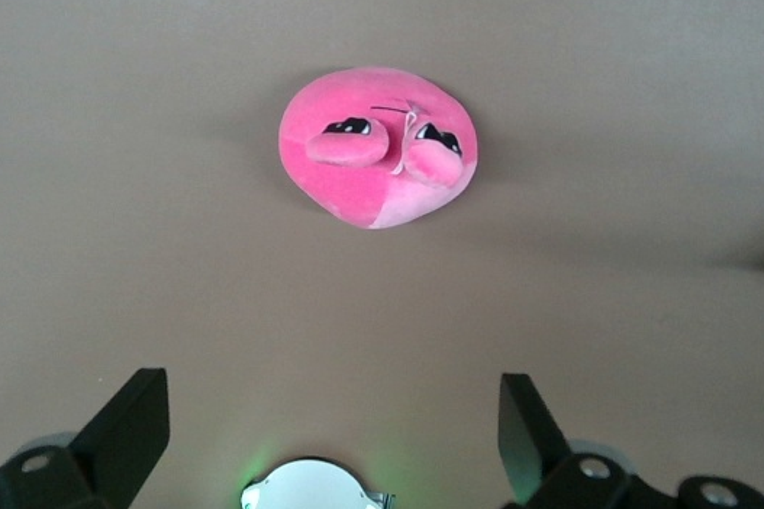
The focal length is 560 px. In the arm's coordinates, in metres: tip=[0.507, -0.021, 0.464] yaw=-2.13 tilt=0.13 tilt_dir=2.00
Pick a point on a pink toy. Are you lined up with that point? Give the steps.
Pink toy: at (376, 142)
Spot straight below the gripper: (384, 195)
Gap right in the picture ≈ -0.003 m
Gap up in the picture ≈ 0.050 m
Picture right, in the arm's axes = (cos(yaw), sin(yaw)) = (cos(-2.13), sin(-2.13)) = (-0.531, -0.848)
Picture up, in the arm's axes = (-sin(yaw), cos(yaw)) = (0.848, -0.531)
Move = gap right · picture right + gap up · picture up = -0.003 · (-0.531, -0.848) + 0.050 · (0.848, -0.531) = (0.044, -0.024) m
New position = tip + move = (0.507, -0.021) + (0.044, -0.024) = (0.551, -0.045) m
Length of the move = √(0.044² + (-0.024)²) = 0.050 m
Lined up (within 0.02 m)? 0.050 ≥ 0.02, so no
